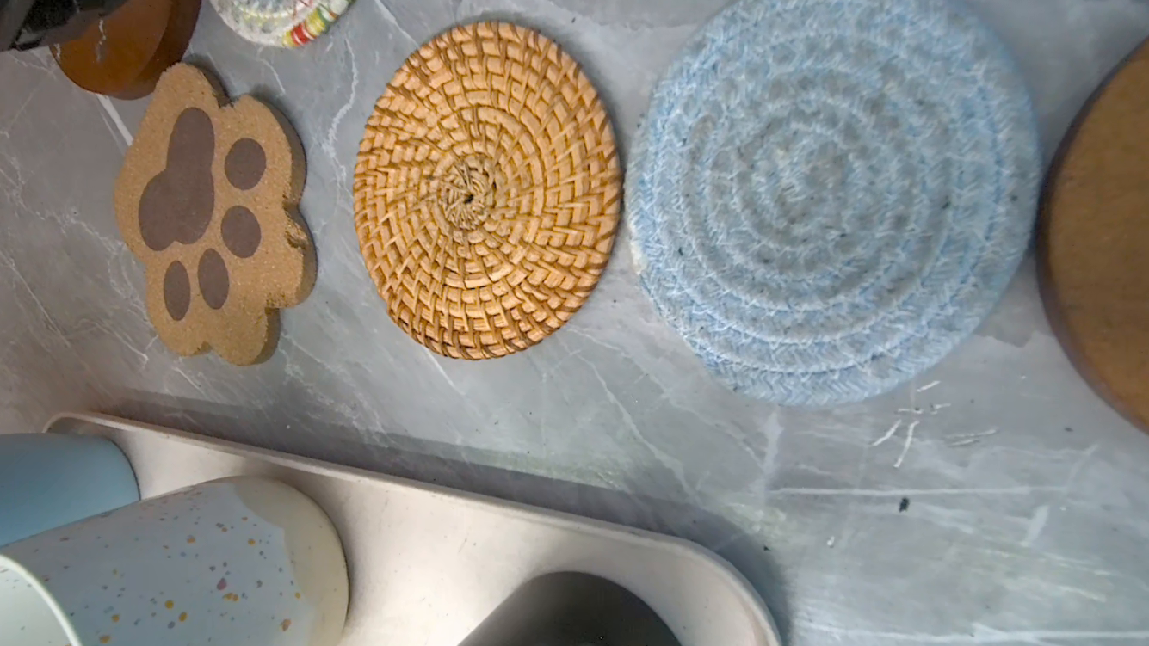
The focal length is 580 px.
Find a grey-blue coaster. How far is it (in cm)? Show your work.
Location: (831, 188)
Edge pixels: (692, 41), (978, 327)
Span in the image = √((978 - 692)² + (327 - 41)²) = 404 px
True span ≈ 10.5 cm
Distance = focal length × true span / span in the image = 580 × 10.5 / 404 = 15.1 cm
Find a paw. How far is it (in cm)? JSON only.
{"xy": [209, 214], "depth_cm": 25.4}
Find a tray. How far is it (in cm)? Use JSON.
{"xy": [743, 633], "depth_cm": 17.6}
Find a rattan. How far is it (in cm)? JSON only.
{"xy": [487, 188], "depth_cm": 20.0}
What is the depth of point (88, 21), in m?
0.192
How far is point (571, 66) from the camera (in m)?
0.183
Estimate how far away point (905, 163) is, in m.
0.148
